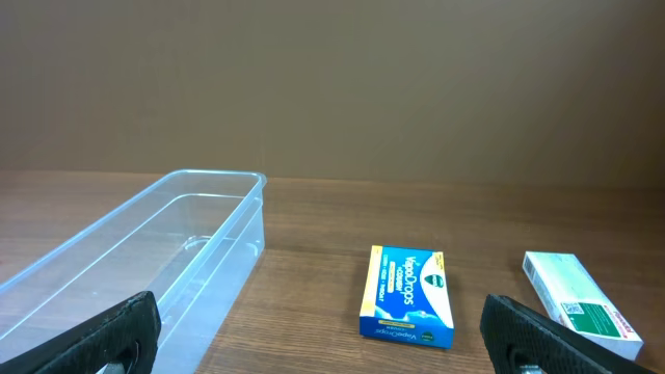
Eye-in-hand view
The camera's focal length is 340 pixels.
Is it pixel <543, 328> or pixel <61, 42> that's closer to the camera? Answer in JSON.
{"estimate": "pixel <543, 328>"}
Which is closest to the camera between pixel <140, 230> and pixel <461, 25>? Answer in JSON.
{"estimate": "pixel <140, 230>"}
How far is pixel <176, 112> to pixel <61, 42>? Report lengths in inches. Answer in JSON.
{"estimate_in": 9}
